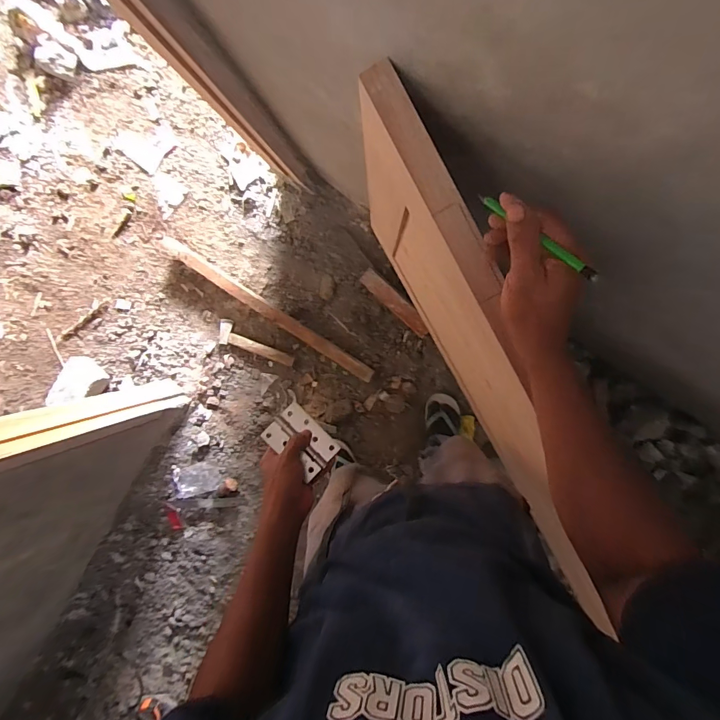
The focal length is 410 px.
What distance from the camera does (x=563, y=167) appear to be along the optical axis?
397 mm

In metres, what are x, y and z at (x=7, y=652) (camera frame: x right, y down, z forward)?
(-1.089, 0.906, 1.269)

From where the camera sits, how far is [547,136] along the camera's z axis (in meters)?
0.367

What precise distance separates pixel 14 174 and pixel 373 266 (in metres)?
1.377

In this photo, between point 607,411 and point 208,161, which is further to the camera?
point 208,161

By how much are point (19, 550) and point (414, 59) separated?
1337mm

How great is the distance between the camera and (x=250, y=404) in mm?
1421

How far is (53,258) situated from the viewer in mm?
1538

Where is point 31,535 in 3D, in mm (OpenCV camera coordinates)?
(-824, 439, 1028)

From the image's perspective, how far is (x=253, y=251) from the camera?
1.380m

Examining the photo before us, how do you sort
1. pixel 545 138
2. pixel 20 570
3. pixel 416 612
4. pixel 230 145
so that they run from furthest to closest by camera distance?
pixel 230 145 → pixel 20 570 → pixel 545 138 → pixel 416 612

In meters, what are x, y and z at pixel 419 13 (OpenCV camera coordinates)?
(0.047, -0.270, 0.319)

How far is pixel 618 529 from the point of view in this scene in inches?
13.39

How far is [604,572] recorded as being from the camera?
350 mm

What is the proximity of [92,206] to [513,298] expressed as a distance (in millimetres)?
1640

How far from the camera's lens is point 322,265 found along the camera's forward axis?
4.494 ft

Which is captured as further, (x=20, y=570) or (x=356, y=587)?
(x=20, y=570)

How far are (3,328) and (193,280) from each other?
0.812 m

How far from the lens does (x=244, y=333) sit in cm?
142.1

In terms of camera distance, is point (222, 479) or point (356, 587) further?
point (222, 479)

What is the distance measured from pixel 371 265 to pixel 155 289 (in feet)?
2.534

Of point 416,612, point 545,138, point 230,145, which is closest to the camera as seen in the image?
point 416,612

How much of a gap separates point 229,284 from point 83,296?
0.603 meters
